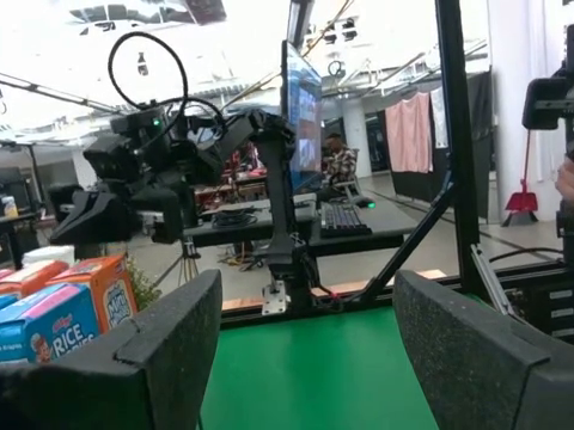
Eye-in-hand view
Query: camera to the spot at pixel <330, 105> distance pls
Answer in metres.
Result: 5.427 m.
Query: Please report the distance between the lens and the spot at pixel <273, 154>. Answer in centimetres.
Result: 75.5 cm.
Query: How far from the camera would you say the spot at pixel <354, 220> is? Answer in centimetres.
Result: 131.1 cm.
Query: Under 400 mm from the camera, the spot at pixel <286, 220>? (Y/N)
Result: N.
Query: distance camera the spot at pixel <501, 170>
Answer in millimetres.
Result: 4537 mm.
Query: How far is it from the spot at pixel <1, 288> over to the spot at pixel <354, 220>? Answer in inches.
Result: 43.0 in.
